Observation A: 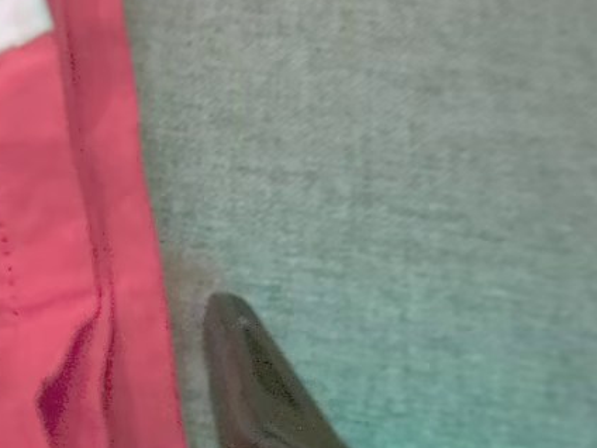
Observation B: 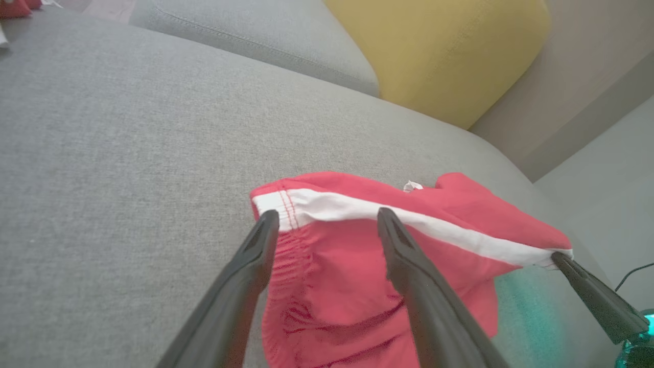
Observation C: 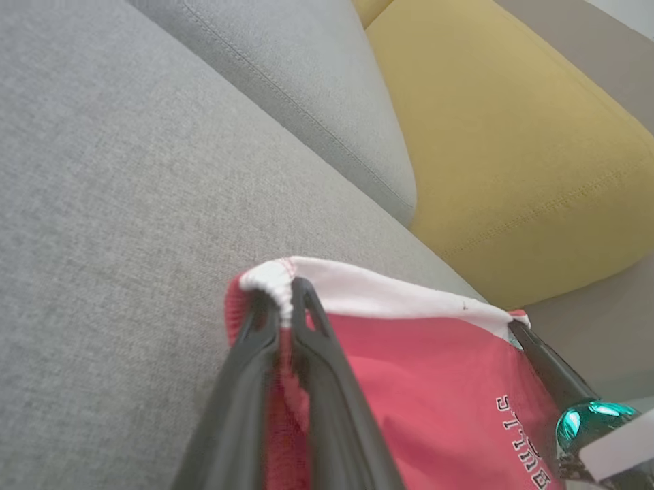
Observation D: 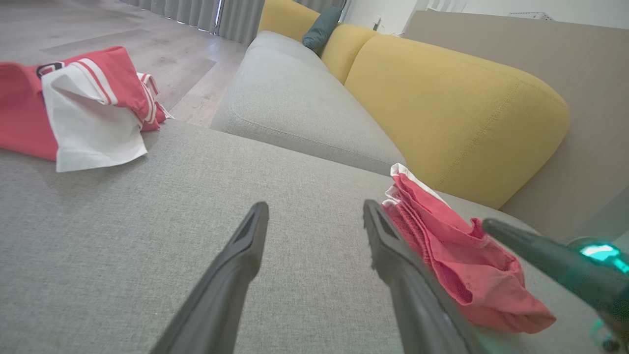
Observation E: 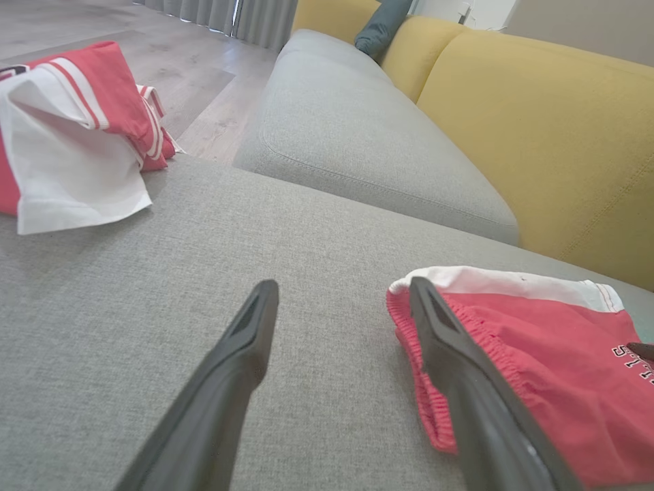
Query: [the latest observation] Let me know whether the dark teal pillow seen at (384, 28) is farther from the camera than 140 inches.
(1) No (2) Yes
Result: (1)
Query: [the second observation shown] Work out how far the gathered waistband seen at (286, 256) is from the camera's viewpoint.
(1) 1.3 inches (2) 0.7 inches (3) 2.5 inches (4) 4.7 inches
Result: (4)
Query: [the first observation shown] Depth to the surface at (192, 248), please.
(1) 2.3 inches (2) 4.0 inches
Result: (2)
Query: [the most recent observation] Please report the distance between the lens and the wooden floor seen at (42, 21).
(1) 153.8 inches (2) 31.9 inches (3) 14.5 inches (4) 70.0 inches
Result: (4)
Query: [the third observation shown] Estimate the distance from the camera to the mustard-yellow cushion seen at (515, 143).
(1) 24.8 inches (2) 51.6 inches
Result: (1)
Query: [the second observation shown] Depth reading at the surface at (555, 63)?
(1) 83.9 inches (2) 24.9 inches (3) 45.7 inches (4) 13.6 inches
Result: (2)
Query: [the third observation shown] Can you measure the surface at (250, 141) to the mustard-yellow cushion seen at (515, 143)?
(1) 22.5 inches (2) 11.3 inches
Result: (1)
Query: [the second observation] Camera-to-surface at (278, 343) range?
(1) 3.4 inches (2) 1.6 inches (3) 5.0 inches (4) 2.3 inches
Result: (3)
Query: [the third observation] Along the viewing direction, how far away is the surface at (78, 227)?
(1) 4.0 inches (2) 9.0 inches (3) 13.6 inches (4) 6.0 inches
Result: (1)
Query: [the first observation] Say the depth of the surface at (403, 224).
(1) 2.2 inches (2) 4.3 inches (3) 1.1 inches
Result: (2)
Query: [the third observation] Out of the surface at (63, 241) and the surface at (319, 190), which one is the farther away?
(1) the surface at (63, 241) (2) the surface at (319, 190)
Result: (2)
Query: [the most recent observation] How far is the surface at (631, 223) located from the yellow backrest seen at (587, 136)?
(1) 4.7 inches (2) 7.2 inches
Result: (2)
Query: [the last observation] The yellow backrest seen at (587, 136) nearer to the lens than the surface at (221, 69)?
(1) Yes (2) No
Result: (1)
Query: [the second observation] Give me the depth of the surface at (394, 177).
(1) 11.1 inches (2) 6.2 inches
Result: (1)
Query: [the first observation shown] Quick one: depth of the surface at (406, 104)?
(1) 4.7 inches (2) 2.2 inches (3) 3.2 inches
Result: (1)
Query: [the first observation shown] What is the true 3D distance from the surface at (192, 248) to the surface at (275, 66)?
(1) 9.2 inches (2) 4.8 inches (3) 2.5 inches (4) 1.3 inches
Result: (4)
